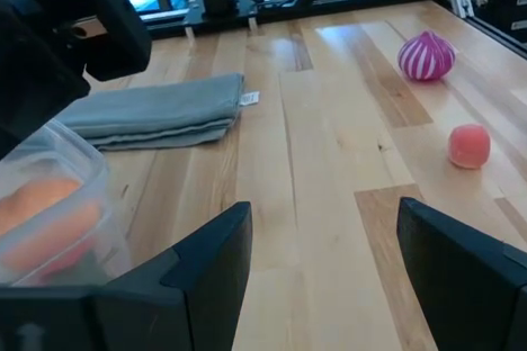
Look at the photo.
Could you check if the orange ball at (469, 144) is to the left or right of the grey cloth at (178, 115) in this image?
right
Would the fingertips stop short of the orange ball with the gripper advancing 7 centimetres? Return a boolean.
true
